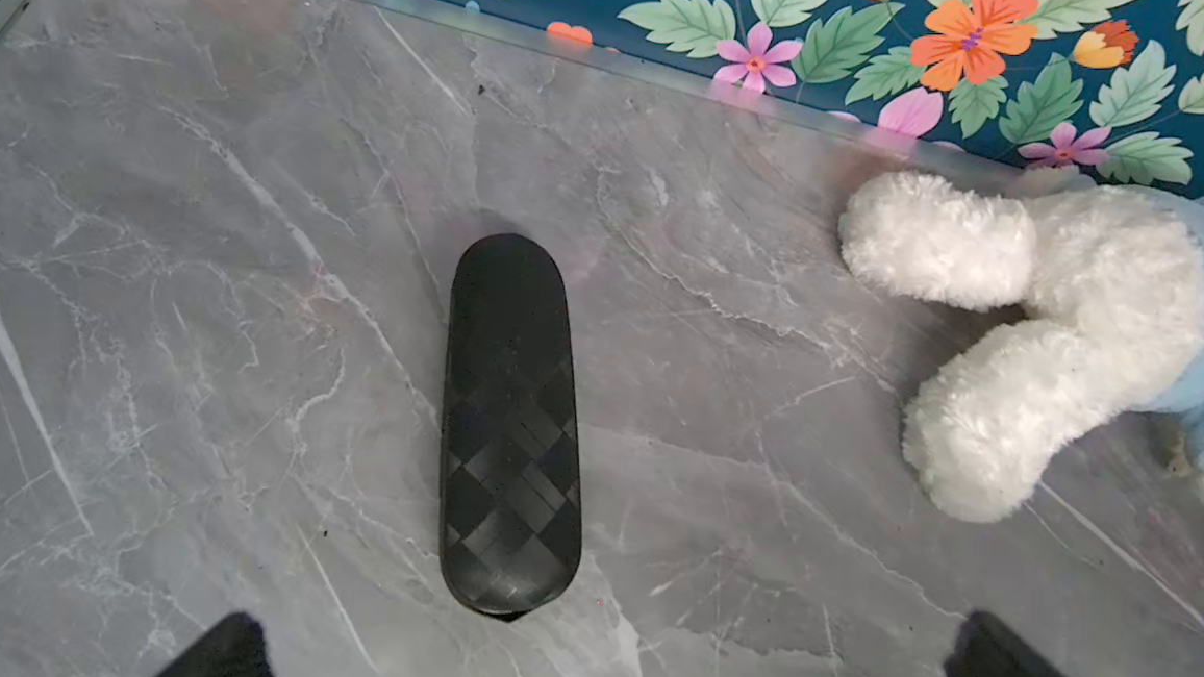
[request] From this photo, how wide is the black oblong case? Round it.
[reply] My estimate is 2 inches.
